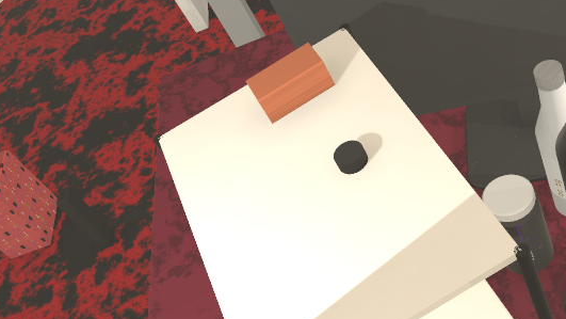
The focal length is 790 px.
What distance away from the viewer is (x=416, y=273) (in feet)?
2.045

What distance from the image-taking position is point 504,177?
877 mm

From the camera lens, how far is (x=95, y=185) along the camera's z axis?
2595 millimetres

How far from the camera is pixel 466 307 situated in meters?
0.928

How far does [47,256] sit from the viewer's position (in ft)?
8.088

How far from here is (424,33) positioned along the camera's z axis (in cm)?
94.8

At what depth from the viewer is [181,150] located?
84.6 cm
